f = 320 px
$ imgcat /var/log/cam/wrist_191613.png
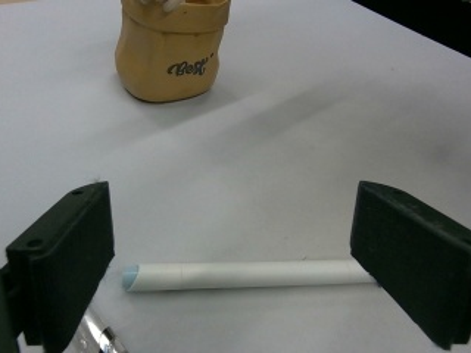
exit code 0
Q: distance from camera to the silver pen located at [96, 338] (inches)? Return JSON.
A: {"value_in": 5.1}
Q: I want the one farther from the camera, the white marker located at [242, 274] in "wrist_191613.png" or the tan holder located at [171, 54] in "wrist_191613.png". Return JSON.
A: {"value": "tan holder"}
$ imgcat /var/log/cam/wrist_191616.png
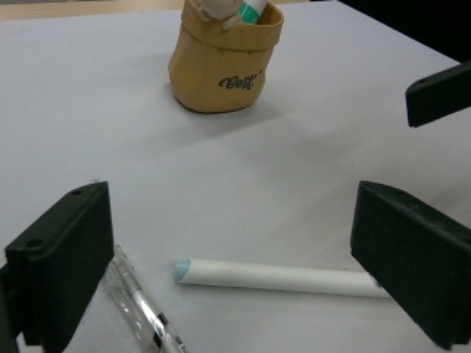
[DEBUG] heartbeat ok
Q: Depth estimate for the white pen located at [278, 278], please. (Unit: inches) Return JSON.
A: {"value_in": 6.8}
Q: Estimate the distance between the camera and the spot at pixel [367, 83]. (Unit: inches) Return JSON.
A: {"value_in": 15.4}
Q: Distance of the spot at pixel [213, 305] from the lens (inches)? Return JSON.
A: {"value_in": 6.3}
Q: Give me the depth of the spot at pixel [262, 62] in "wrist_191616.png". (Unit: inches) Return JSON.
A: {"value_in": 10.1}
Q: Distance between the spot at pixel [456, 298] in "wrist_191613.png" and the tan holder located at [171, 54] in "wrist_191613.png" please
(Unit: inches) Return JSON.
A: {"value_in": 8.2}
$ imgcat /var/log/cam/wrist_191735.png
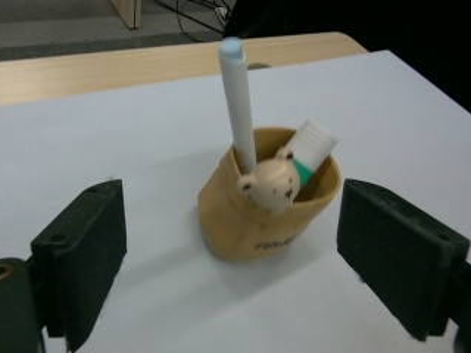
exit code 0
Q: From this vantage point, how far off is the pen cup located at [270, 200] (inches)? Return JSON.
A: {"value_in": 6.7}
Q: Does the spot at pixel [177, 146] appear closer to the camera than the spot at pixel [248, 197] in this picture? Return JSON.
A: {"value": false}
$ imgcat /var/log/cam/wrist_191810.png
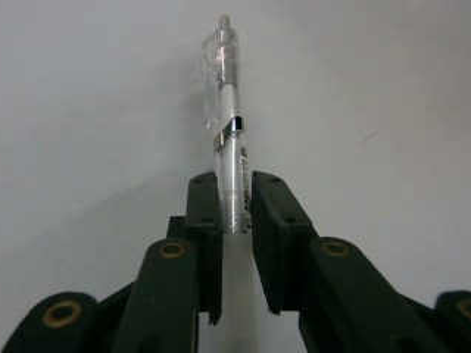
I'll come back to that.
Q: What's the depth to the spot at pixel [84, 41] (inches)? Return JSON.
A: {"value_in": 5.8}
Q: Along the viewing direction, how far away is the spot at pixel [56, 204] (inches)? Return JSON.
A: {"value_in": 4.5}
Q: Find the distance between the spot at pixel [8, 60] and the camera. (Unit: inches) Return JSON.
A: {"value_in": 5.3}
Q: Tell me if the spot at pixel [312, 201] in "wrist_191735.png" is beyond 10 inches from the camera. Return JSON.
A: {"value": false}
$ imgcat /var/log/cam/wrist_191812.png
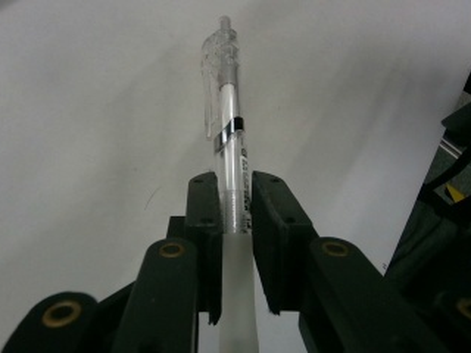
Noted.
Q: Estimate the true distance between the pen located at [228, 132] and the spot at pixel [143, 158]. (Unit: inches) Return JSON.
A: {"value_in": 3.2}
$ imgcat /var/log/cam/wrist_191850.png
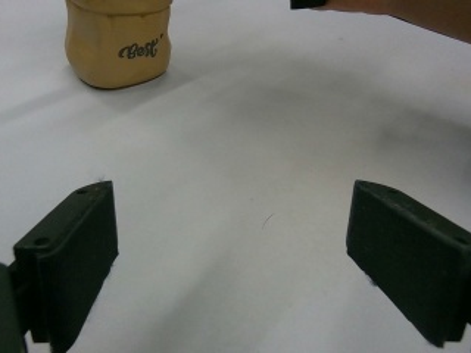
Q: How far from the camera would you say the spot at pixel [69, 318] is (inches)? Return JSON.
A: {"value_in": 2.6}
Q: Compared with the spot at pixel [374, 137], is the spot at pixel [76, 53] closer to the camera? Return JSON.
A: {"value": true}
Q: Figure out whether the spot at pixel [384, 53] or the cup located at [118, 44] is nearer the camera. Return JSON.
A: {"value": "cup located at [118, 44]"}
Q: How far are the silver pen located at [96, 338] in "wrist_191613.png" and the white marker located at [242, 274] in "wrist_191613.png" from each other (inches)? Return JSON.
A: {"value_in": 2.9}
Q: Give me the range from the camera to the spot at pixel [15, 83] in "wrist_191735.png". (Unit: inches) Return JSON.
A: {"value_in": 12.5}
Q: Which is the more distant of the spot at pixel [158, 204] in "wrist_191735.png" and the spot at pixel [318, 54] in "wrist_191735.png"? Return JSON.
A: {"value": "spot at pixel [318, 54] in \"wrist_191735.png\""}
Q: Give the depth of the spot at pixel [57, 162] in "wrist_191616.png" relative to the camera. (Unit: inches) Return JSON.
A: {"value_in": 7.8}
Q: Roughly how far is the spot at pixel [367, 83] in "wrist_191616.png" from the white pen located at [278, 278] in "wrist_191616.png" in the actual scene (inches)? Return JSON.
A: {"value_in": 12.0}
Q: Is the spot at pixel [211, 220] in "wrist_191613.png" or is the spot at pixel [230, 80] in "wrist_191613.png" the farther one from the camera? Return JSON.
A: {"value": "spot at pixel [230, 80] in \"wrist_191613.png\""}
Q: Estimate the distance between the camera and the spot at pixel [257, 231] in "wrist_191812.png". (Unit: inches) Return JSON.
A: {"value_in": 3.4}
